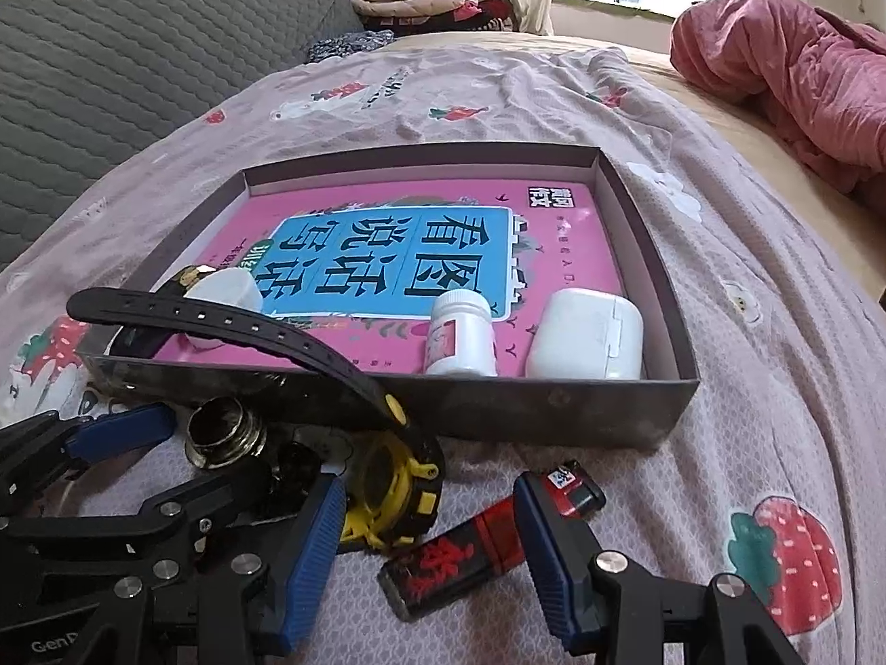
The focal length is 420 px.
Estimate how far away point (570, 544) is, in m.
0.084
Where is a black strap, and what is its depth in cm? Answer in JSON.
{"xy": [396, 488], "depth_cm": 13.0}
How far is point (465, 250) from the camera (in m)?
0.232
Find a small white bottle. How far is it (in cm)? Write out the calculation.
Position in the image: (460, 342)
Endpoints: (428, 331), (494, 332)
Size in the image = √((494 − 428)² + (332 − 331)²) = 66 px
True size ≈ 2.5 cm
Distance from the camera = focal length × true size / size in the image = 420 × 2.5 / 66 = 15.9 cm
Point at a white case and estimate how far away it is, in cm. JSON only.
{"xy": [589, 335], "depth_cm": 14.9}
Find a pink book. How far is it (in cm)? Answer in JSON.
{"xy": [572, 240], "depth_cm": 22.9}
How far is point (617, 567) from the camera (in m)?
0.073
